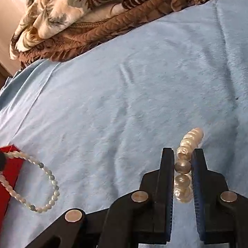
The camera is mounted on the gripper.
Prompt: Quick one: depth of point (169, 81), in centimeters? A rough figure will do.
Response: approximately 27 centimeters

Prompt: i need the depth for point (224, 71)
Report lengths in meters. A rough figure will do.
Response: approximately 0.22 meters

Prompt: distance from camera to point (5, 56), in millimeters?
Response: approximately 1214 millimeters

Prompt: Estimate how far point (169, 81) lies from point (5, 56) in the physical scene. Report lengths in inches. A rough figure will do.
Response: approximately 52 inches

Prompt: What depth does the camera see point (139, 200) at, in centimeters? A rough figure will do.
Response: approximately 8 centimeters

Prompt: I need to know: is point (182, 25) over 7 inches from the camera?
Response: yep

